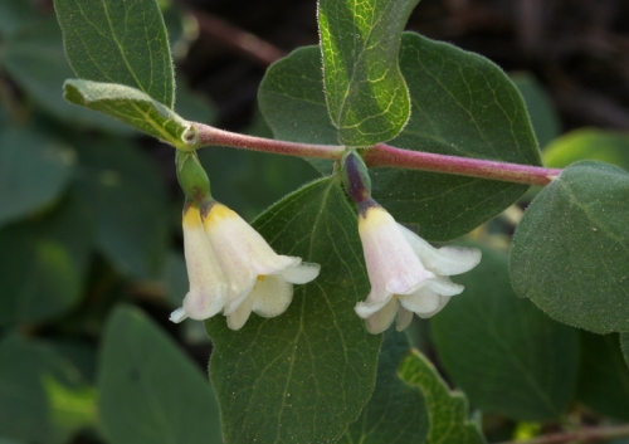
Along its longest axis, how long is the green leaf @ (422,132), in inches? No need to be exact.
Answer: 1 inch
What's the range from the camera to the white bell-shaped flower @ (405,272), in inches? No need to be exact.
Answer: 4 inches
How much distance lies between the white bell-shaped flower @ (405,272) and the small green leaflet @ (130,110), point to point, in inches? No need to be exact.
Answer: 1 inch
